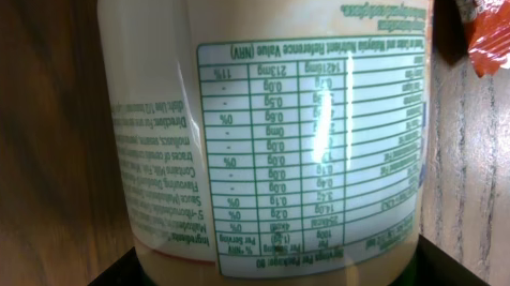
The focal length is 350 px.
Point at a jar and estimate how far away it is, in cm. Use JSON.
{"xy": [267, 42], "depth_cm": 5.3}
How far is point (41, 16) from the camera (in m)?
0.114
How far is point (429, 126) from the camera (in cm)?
11.5
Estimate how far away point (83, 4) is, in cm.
11.2
